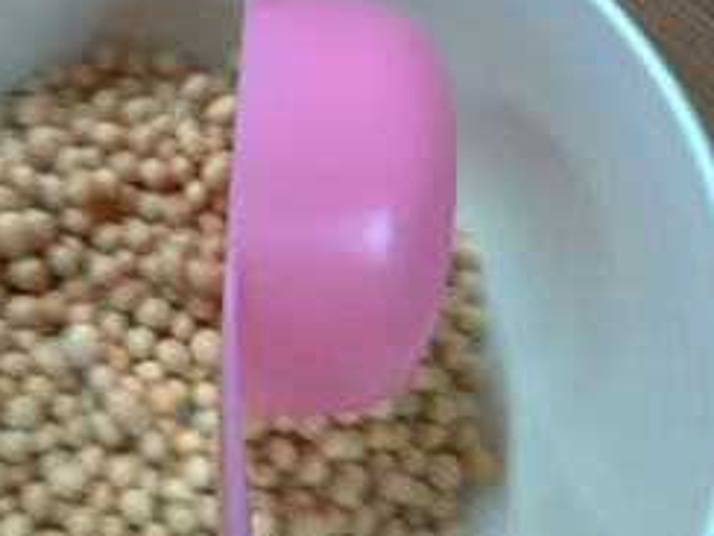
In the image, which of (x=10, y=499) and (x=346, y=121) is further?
(x=10, y=499)

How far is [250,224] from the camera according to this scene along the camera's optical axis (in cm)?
12.9

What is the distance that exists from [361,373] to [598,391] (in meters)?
0.055

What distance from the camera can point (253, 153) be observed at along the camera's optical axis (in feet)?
0.423

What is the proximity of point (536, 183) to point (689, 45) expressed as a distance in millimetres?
136

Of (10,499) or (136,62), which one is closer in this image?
(10,499)

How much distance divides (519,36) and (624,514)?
8.7cm

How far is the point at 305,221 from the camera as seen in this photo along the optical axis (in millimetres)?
130

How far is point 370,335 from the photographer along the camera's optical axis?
13.9cm

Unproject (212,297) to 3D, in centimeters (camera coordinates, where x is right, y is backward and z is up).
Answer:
(-3.0, -18.9, -0.6)

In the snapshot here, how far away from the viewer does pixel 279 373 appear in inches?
5.56

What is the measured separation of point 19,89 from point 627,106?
0.120 meters

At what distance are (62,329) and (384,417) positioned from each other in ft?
0.218

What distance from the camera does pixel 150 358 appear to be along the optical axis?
0.185m

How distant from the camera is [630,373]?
171 mm

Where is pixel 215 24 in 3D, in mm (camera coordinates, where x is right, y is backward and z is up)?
(-31, -201, 51)

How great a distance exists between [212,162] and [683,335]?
9.7 centimetres

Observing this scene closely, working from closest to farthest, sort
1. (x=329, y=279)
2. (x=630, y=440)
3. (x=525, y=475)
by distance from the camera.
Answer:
1. (x=329, y=279)
2. (x=630, y=440)
3. (x=525, y=475)

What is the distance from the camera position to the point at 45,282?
0.181m

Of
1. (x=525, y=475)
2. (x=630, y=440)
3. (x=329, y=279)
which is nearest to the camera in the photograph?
(x=329, y=279)

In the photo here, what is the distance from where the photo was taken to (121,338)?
0.184 meters

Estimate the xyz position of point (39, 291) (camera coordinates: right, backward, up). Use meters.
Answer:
(-0.062, -0.180, -0.005)

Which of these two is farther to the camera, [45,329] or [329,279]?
[45,329]
